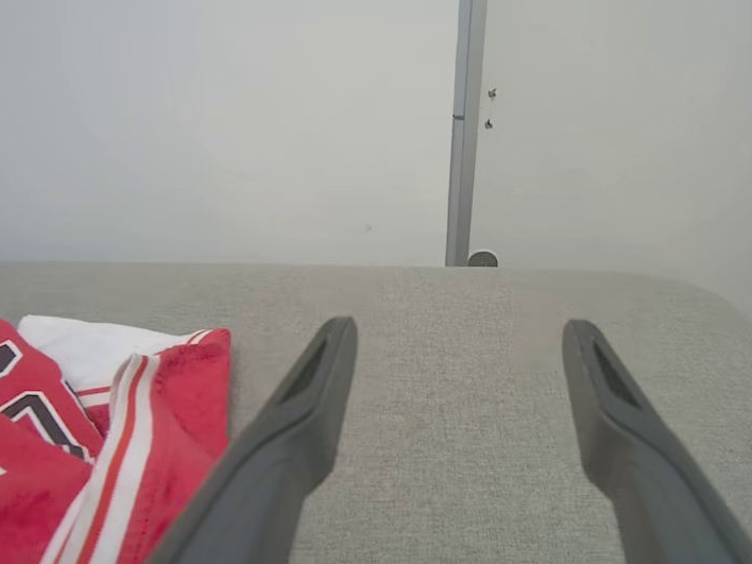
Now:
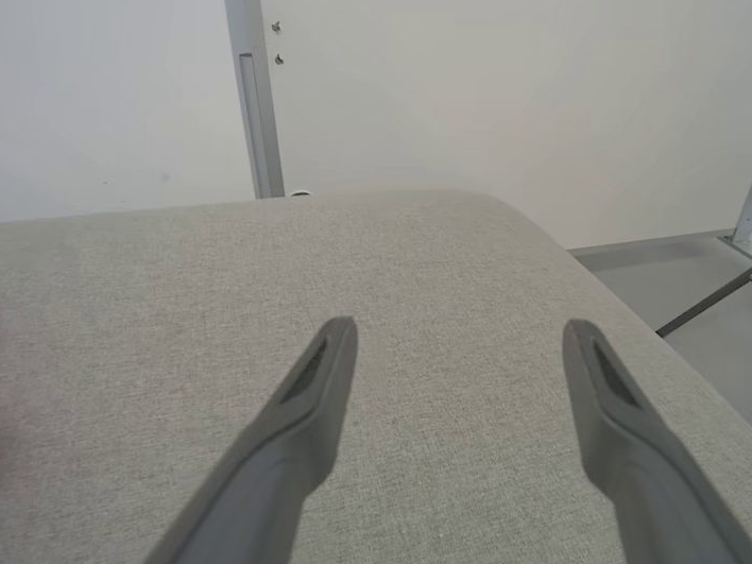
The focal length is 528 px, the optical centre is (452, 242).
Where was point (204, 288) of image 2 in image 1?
[438, 376]
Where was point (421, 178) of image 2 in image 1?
[605, 251]
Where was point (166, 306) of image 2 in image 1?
[404, 392]
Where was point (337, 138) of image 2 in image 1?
[527, 203]
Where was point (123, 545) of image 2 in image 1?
out of view
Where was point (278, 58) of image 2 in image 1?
[488, 123]
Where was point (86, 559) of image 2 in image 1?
out of view
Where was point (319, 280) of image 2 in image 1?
[553, 384]
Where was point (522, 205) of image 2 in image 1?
[711, 291]
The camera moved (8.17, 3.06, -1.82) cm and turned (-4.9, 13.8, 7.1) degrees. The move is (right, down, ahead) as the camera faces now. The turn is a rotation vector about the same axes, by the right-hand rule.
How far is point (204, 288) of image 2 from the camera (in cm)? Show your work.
Match in image 1: (438, 376)
Lens distortion: small
Without the rotation = (438, 376) rotated by (4.9, -13.8, -7.1) degrees = (324, 341)
Parallax in x = 324 - 204 = 120 px
Pixels from centre = 324 - 452 = -128 px
Depth = (focal length * move right - pixels from centre * move ahead) / parallax = (528 * 8.17 - (-128) * (-1.82)) / 120 = (4313.76 - 232.96) / 120 = 4080.8 / 120 = 34.0 cm
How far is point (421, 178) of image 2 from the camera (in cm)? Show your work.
Match in image 1: (605, 251)
Lens distortion: small
Without the rotation = (605, 251) rotated by (4.9, -13.8, -7.1) degrees = (471, 196)
Parallax in x = 471 - 421 = 50 px
Pixels from centre = 471 - 452 = 19 px
Depth = (focal length * move right - pixels from centre * move ahead) / parallax = (528 * 8.17 - 19 * (-1.82)) / 50 = (4313.76 - (-34.58)) / 50 = 4348.34 / 50 = 87.0 cm
